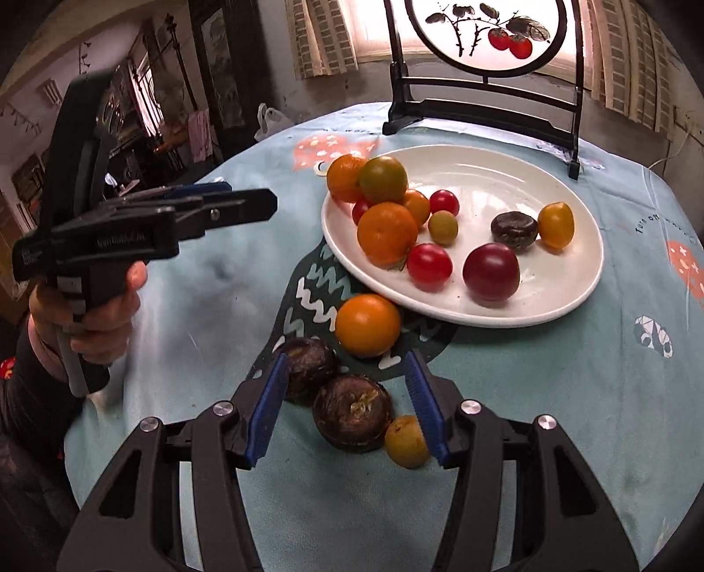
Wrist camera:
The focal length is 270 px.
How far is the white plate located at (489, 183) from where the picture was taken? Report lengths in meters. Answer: 0.26 m
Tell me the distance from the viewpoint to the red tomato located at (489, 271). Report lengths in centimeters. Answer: 15 cm
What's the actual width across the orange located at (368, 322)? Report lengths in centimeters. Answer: 4 cm
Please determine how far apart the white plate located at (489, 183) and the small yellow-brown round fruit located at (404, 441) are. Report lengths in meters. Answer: 0.28 m
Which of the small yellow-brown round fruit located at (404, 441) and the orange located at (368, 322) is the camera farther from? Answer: the orange
